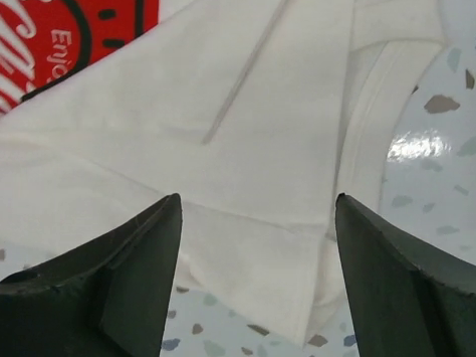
Quick one: lateral offset from the jaws to the white cloth at [46, 175]?
=> 6.2 inches to the left
Is the gripper going to be short of the white cloth at [46, 175] even after moving 2 inches in the direction it points?
=> yes
